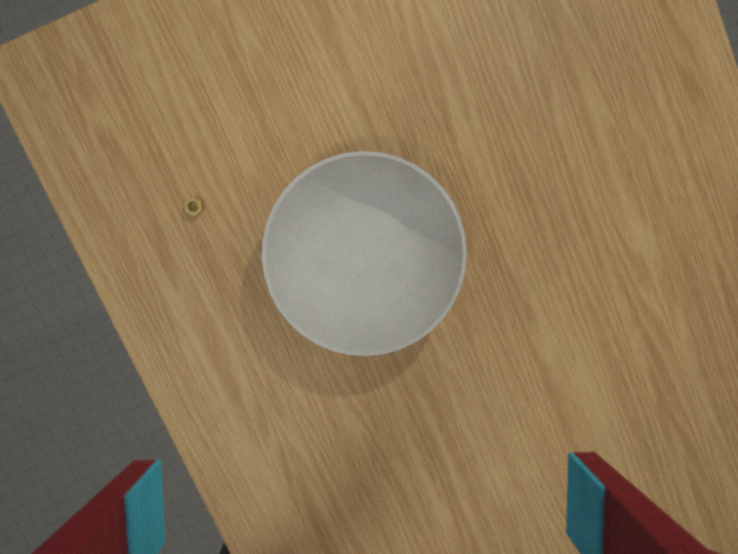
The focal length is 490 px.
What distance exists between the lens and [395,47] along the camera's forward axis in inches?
15.23

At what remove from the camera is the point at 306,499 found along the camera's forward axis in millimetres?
429

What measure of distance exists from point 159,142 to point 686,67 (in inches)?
16.67

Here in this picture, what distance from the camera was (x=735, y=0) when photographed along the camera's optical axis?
3.937 ft

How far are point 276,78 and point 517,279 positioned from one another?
25.3cm

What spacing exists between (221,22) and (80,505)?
1386mm

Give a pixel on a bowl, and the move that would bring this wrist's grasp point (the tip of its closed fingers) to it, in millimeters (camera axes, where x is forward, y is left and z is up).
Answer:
(364, 253), offset (279, 3, 73)

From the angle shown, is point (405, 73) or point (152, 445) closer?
point (405, 73)

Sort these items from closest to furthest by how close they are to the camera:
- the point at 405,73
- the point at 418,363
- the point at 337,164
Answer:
the point at 337,164, the point at 405,73, the point at 418,363

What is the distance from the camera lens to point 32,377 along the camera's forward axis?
1264 mm

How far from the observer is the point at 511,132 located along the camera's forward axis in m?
0.397

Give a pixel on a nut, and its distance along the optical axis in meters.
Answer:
[190, 202], 0.392 meters

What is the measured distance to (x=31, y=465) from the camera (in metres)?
1.292

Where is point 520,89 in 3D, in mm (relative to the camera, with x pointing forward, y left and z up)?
(393, -120, 149)

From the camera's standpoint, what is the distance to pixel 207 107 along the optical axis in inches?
15.30

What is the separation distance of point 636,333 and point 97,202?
1.499 ft

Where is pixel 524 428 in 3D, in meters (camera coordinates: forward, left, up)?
(0.427, -0.134, -0.131)

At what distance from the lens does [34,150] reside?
38.9 centimetres

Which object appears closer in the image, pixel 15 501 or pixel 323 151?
pixel 323 151
